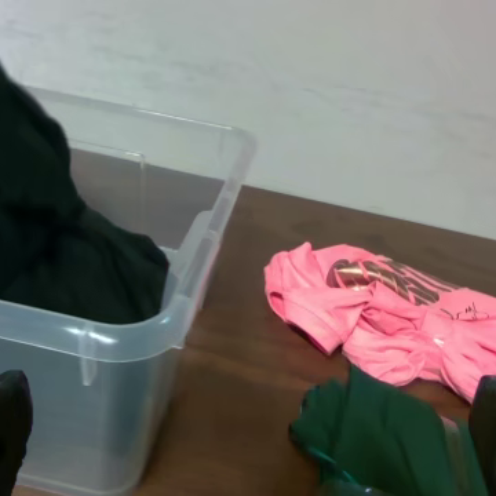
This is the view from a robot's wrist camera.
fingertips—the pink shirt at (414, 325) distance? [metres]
Approx. 0.279 metres.
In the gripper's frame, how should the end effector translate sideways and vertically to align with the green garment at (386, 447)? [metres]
Right by 0.071 metres and down by 0.121 metres.
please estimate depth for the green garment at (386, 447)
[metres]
Approx. 0.233 metres.
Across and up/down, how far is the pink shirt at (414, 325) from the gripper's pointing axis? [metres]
Right by 0.125 metres and down by 0.126 metres.
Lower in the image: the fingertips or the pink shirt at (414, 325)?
The fingertips.
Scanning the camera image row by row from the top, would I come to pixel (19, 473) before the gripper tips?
No.
